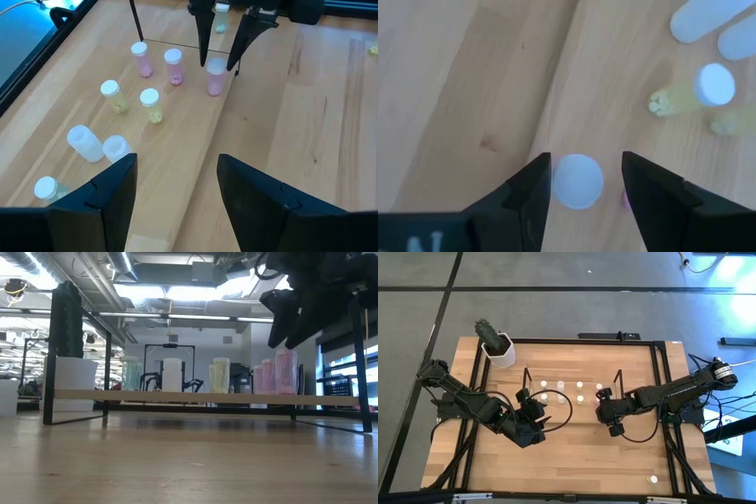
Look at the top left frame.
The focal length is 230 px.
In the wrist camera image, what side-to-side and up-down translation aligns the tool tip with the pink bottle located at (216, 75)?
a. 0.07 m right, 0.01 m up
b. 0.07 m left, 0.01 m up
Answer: a. 0.07 m right, 0.01 m up
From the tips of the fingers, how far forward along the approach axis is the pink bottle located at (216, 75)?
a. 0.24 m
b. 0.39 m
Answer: a. 0.24 m
